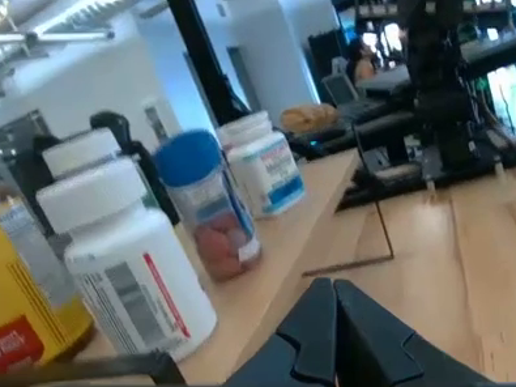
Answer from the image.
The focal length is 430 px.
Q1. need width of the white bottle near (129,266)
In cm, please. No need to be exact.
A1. 5

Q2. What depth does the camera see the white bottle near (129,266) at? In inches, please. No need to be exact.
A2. 7

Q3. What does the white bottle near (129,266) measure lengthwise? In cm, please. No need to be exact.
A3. 9

